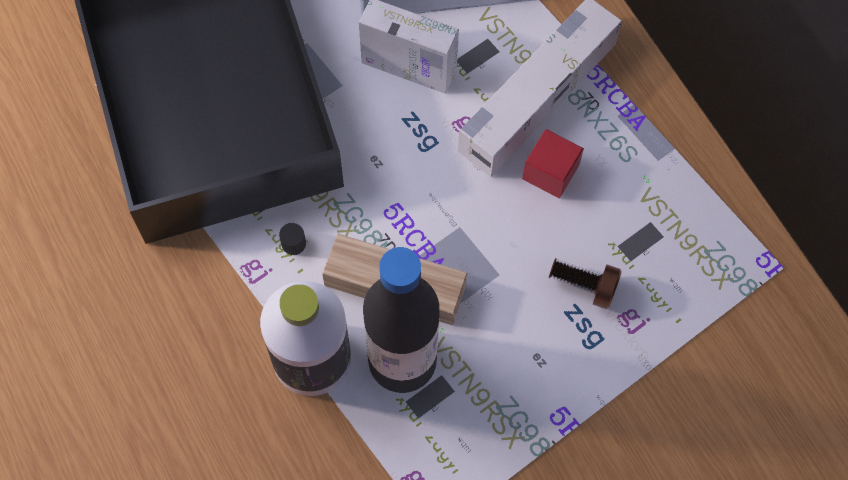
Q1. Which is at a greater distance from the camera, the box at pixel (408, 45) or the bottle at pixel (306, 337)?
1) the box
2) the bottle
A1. 1

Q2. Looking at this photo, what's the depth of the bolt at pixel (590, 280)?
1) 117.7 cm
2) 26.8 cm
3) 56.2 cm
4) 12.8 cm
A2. 1

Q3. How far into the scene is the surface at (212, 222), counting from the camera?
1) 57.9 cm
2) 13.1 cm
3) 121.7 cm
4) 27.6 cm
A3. 3

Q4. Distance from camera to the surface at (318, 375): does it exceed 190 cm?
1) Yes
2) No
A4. 2

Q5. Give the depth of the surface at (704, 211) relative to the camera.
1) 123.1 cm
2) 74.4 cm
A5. 1

